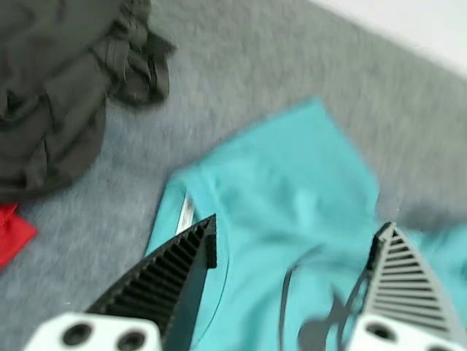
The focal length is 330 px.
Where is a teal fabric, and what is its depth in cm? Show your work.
Location: (289, 189)
Edge pixels: (218, 147), (313, 317)
Size in the image = sqrt((313 - 218)^2 + (317 - 147)^2) = 195 px
Real size ≈ 15.3 cm
Depth = focal length * real size / size in the image = 330 * 15.3 / 195 = 25.9 cm
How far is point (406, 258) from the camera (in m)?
0.098
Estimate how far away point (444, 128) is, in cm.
34.1
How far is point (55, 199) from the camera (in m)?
0.245
